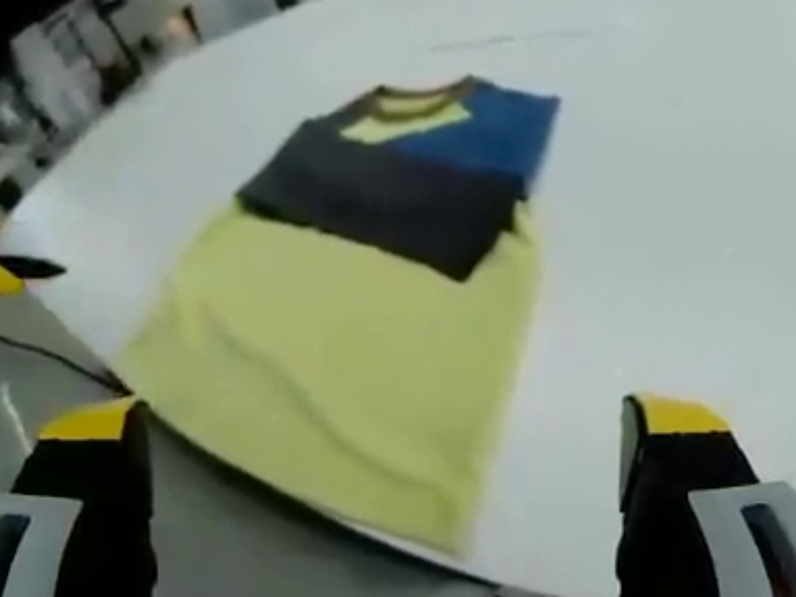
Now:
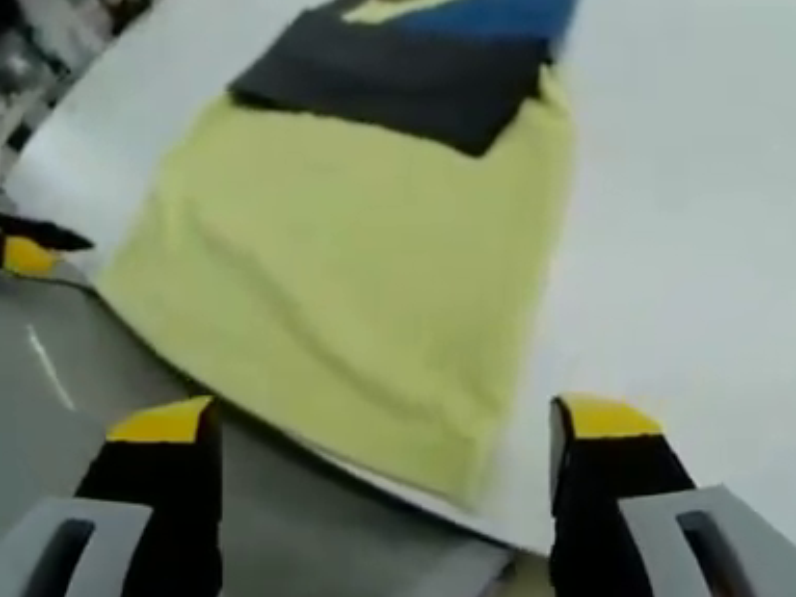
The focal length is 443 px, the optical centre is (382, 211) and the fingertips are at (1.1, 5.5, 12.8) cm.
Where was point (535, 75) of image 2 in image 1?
[510, 210]
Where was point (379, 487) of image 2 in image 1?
[379, 542]
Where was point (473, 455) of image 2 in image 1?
[460, 515]
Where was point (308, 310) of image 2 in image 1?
[318, 403]
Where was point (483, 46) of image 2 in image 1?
[467, 179]
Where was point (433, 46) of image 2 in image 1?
[424, 173]
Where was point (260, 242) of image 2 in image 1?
[274, 344]
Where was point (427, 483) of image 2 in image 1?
[419, 536]
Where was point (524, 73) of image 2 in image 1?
[502, 208]
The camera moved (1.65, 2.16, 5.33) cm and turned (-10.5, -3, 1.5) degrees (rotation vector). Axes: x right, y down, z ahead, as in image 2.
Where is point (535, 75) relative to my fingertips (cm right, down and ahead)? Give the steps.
In image 1: (510, 210)
Lens distortion: too large to triangulate
Depth ≈ 24.0 cm
Right of the camera ≈ 8.9 cm
Down from the camera ≈ -8.0 cm
Offset = (right, down, depth) - fingertips = (8.9, -8.0, 24.0) - (1.1, 5.5, 12.8) = (7.8, -13.5, 11.2) cm
Between the fingers? no
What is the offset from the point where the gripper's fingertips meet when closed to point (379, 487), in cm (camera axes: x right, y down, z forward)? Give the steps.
In image 1: (379, 542)
Lens distortion: too large to triangulate
Depth ≈ 16.1 cm
Right of the camera ≈ -0.1 cm
Down from the camera ≈ 11.7 cm
Offset = (right, down, depth) - fingertips = (-0.1, 11.7, 16.1) - (1.1, 5.5, 12.8) = (-1.2, 6.2, 3.3) cm
Between the fingers? no
